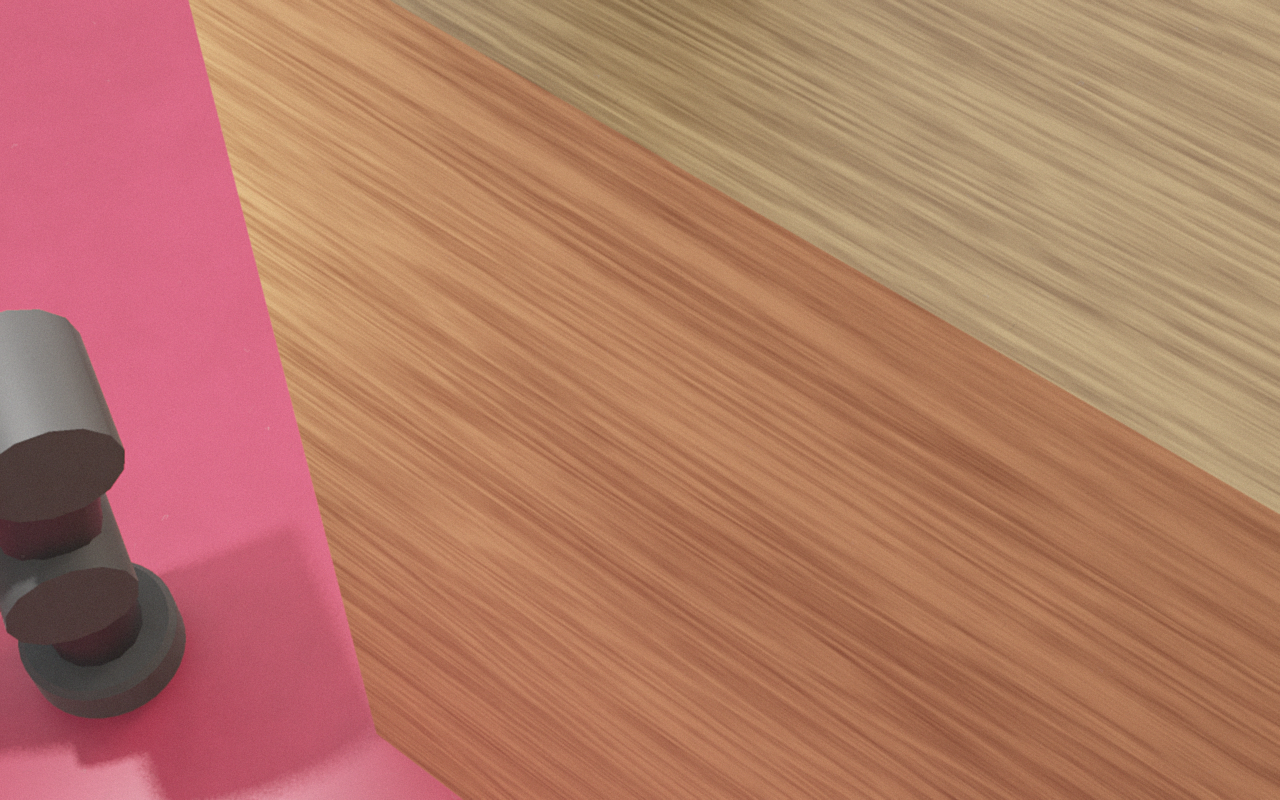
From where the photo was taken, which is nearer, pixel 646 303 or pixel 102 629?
pixel 646 303

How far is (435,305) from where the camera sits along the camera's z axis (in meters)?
0.499

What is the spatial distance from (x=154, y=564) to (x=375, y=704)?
0.197 metres

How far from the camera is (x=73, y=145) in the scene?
1.179m

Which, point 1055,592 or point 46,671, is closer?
point 1055,592

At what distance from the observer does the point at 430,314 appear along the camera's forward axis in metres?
0.506

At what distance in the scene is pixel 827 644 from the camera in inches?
19.39

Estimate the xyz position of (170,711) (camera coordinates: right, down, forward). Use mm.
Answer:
(-278, 185, 938)

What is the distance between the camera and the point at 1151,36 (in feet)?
1.318

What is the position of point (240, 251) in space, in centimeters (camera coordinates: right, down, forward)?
(-28.5, -10.6, 113.1)

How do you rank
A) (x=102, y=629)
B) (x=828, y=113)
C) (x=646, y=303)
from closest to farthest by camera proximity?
(x=828, y=113)
(x=646, y=303)
(x=102, y=629)

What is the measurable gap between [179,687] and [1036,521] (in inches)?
27.26

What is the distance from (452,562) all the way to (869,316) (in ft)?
1.072

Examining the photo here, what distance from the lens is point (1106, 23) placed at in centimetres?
40.4

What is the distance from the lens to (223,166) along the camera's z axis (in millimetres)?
1174

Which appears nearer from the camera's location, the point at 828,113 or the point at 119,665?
the point at 828,113

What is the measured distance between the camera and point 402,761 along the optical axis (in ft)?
3.043

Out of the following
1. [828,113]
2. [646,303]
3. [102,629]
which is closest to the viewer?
[828,113]

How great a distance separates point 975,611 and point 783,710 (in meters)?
0.139

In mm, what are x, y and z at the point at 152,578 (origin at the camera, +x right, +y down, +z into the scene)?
(-292, 107, 947)

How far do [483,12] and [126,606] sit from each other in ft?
1.835

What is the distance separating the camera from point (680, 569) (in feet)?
1.710

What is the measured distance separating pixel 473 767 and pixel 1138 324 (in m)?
0.582
